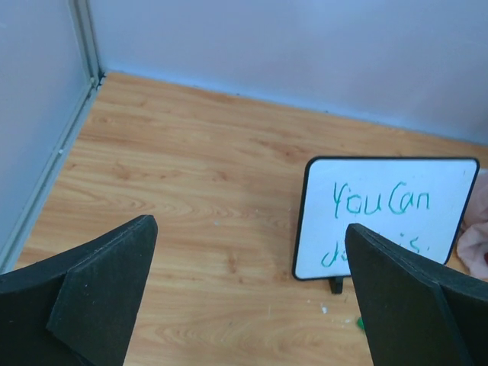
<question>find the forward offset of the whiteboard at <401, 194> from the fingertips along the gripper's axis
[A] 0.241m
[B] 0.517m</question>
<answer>A</answer>
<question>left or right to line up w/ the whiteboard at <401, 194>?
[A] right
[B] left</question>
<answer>A</answer>
